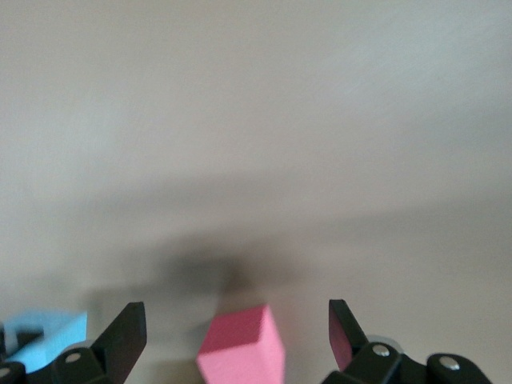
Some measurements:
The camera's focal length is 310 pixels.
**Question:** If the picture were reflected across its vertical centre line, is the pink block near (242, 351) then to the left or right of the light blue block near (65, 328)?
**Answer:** Left.

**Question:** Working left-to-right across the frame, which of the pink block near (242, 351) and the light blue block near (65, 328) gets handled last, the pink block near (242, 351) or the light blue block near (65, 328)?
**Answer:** The pink block.

